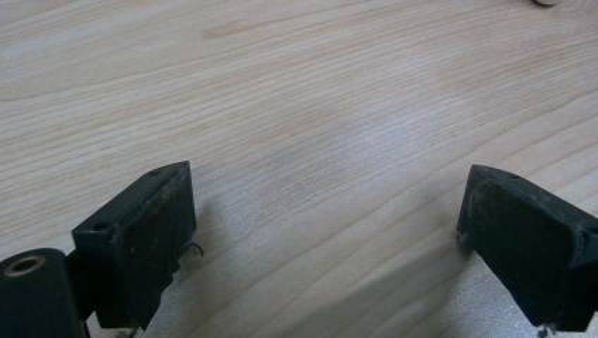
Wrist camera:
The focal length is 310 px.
Q: Which would the camera see as farther away: the spot at pixel (148,303) or the spot at pixel (392,190)?
A: The spot at pixel (392,190) is deeper.
Q: If I drew a straight line from the spot at pixel (392,254) to the spot at pixel (392,190), how long would it be?
A: ~0.022 m
Q: Need to know if the spot at pixel (155,20) is further from the camera than the spot at pixel (398,119). Write 1 for yes and 0 for no.
A: 1
Q: In this image, which is closer: the spot at pixel (281,102) or the spot at pixel (392,254)?
A: The spot at pixel (392,254).
Q: Let me know the depth of the spot at pixel (79,213).
A: The spot at pixel (79,213) sits about 0.105 m away.
Q: Roughly how far is the spot at pixel (155,20) from the spot at pixel (79,213) in the actual scene?
A: Approximately 0.094 m.
